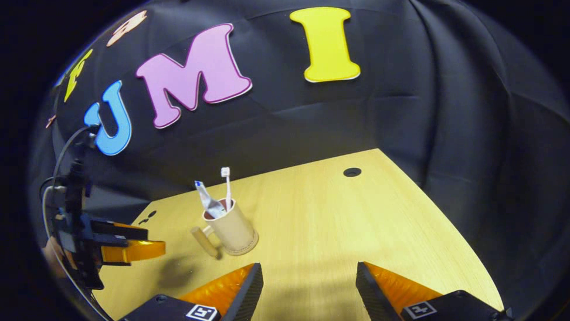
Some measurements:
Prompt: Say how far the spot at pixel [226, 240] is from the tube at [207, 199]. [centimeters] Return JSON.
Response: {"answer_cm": 10.7}

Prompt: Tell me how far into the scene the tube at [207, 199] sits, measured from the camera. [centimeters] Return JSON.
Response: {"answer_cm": 32.0}

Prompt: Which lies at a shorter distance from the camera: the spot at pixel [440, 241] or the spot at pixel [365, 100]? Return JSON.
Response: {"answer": "spot at pixel [440, 241]"}

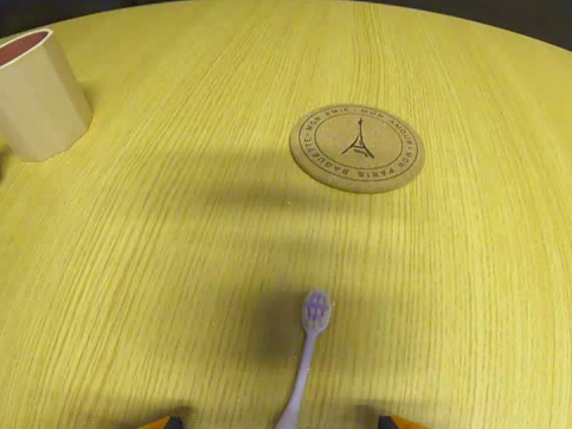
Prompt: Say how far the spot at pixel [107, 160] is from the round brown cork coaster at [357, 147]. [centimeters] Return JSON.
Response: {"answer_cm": 18.0}

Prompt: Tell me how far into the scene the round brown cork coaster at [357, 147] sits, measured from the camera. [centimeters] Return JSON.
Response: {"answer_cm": 25.8}

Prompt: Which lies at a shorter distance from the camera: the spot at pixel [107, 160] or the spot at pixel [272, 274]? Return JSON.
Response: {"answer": "spot at pixel [272, 274]"}

